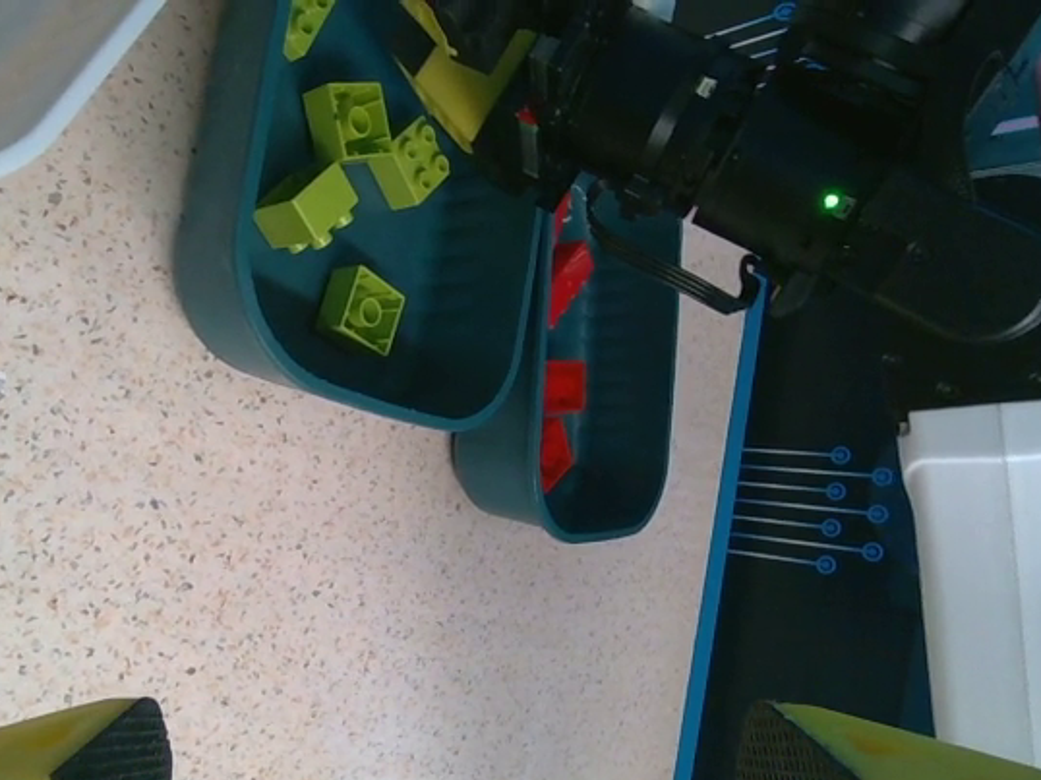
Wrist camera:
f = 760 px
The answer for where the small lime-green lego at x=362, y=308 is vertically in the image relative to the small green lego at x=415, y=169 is down.
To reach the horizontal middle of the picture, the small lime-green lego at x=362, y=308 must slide right.
